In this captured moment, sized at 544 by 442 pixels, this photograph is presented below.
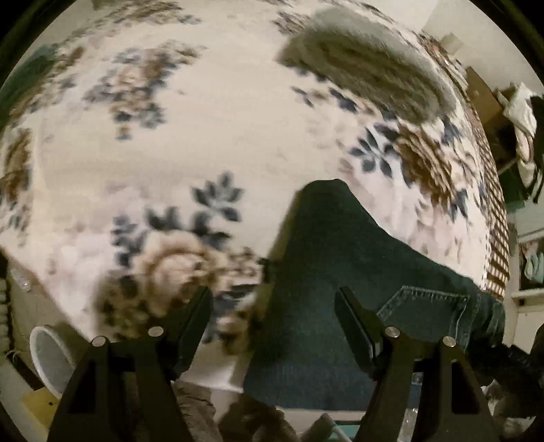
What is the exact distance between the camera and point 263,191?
0.22 m

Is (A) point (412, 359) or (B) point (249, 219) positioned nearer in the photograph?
(A) point (412, 359)

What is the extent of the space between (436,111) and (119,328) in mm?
571

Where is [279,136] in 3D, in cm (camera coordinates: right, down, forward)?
(0.9, -9.9, 23.4)

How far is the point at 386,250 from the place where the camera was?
19.2 centimetres

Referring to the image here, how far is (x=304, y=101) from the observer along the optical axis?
0.829 feet

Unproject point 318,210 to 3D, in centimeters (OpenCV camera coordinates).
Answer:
(4.5, -1.0, 20.3)

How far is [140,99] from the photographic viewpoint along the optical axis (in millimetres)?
220

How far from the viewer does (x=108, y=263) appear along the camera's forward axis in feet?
0.58

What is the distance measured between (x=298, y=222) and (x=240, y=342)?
0.14m

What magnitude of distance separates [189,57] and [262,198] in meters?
0.28

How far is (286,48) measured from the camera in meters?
0.29

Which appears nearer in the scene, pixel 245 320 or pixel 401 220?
pixel 245 320

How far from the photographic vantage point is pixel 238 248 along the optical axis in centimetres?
20.7

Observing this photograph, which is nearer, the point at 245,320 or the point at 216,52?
the point at 245,320

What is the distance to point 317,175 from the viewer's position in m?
0.23

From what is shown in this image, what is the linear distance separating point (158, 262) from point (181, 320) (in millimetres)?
138
